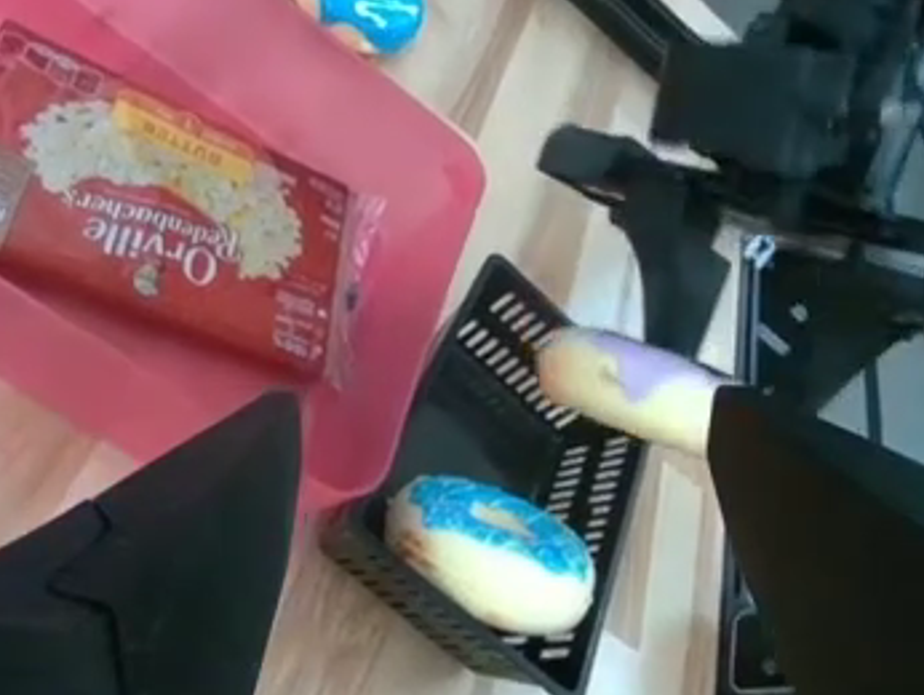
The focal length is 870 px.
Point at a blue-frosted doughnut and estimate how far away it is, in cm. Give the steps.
Location: (492, 543)
Edge pixels: (404, 484), (583, 619)
Span in the image = sqrt((583 - 404)**2 + (619 - 484)**2) = 224 px
Real span ~ 8.1 cm
Distance = focal length * real span / span in the image = 870 * 8.1 / 224 = 31.5 cm
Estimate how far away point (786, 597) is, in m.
0.088
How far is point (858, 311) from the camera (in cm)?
26.0
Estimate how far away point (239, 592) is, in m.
0.081
